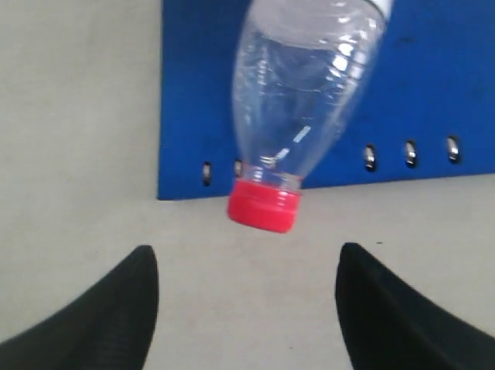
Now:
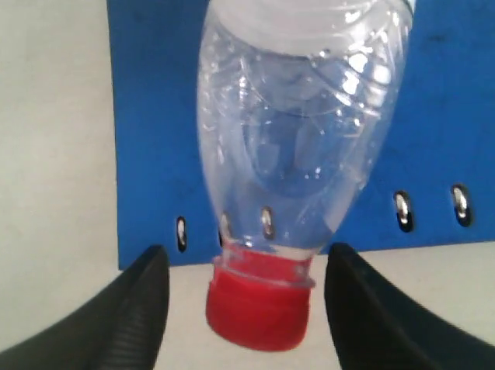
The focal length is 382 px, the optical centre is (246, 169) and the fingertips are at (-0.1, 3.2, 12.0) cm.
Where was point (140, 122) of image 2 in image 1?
[184, 92]
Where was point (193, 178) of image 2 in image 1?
[219, 134]
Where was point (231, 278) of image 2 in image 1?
[247, 186]
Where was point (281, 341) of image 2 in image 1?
[278, 226]
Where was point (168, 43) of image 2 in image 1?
[208, 34]
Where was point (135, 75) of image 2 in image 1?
[182, 57]
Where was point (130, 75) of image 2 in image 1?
[176, 59]
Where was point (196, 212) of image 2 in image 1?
[219, 158]
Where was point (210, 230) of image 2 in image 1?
[229, 172]
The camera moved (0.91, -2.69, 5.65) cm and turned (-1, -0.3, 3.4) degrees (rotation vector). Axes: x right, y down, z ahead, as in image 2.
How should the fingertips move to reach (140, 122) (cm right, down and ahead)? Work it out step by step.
In image 1: (184, 92)
Lens distortion: small
With the camera's turn undone = (184, 92) rotated by (1, 0.3, -3.4) degrees = (181, 89)
Disparity in x = 181 - 140 = 41 px
Pixels from centre = 181 - 246 = -65 px
Depth = (focal length * move right - pixels from centre * move ahead) / disparity = (382 * 0.91 - (-65) * 5.65) / 41 = (347.62 - (-367.25)) / 41 = 714.87 / 41 = 17.4 cm
Right of the camera = (x - centre x) * depth / focal length = (140 - 246) * 17.4 / 382 = -4.8 cm
Down from the camera = (y - centre y) * depth / focal length = (122 - 169) * 17.4 / 382 = -2.1 cm
Offset = (right, down, depth) - fingertips = (-4.8, -2.1, 17.4) - (-0.1, 3.2, 12.0) = (-4.7, -5.3, 5.4) cm
Between the fingers? no
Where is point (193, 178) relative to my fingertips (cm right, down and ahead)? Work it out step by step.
In image 1: (219, 134)
Lens distortion: small
With the camera's turn undone = (219, 134) rotated by (1, 0.3, -3.4) degrees = (219, 129)
Disparity in y = 129 - 178 = -49 px
Pixels from centre = 129 - 169 = -40 px
Depth = (focal length * move down - pixels from centre * move ahead) / disparity = (382 * (-2.69) - (-40) * 5.65) / (-49) = (-1027.58 - (-226)) / (-49) = -801.58 / (-49) = 16.4 cm
Right of the camera = (x - centre x) * depth / focal length = (193 - 246) * 16.4 / 382 = -2.3 cm
Down from the camera = (y - centre y) * depth / focal length = (178 - 169) * 16.4 / 382 = 0.4 cm
Offset = (right, down, depth) - fingertips = (-2.3, 0.4, 16.4) - (-0.1, 3.2, 12.0) = (-2.2, -2.8, 4.4) cm
Between the fingers? no
